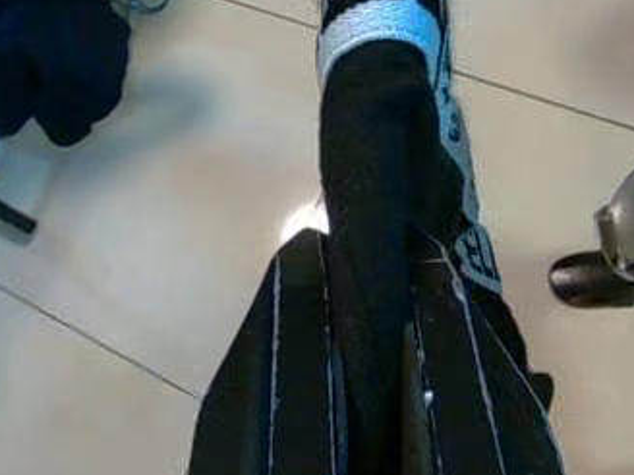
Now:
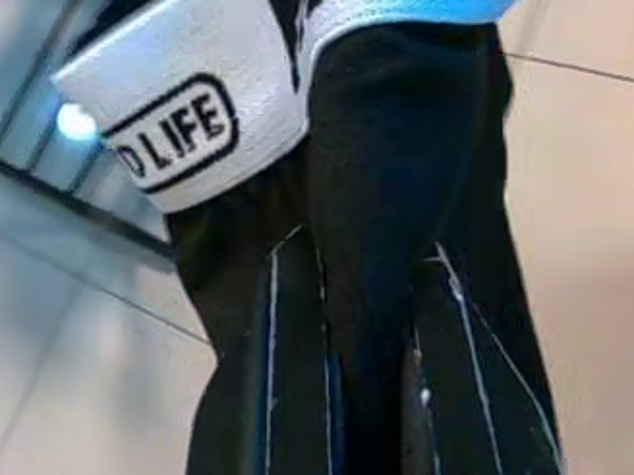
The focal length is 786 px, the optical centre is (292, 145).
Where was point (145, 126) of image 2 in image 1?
moved
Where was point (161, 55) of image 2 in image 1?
moved
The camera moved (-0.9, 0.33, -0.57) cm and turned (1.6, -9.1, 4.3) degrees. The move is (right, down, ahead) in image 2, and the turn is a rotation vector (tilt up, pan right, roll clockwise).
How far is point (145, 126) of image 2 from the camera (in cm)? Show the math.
Match in image 1: it moved, so can't triangulate
Estimated depth ≈ 14.9 cm
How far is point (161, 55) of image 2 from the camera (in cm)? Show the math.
Match in image 1: it moved, so can't triangulate
Estimated depth ≈ 15.1 cm
